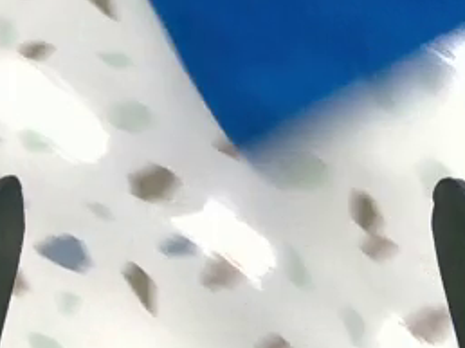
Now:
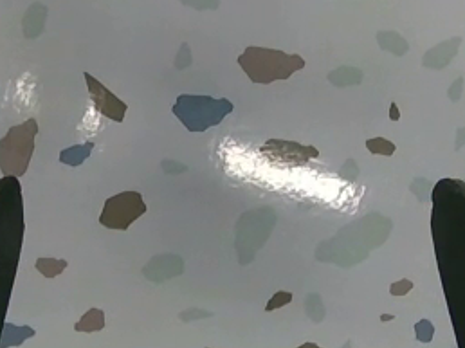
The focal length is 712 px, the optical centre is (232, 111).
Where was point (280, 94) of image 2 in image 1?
out of view
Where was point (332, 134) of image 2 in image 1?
out of view
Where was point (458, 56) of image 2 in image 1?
out of view
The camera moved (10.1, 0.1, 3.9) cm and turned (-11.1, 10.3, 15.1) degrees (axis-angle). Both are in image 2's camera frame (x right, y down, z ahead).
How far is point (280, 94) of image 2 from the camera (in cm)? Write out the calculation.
In image 1: out of view, so can't triangulate
Depth ≈ 23.0 cm
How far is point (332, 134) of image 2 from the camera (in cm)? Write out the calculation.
In image 1: out of view, so can't triangulate
Depth ≈ 23.5 cm
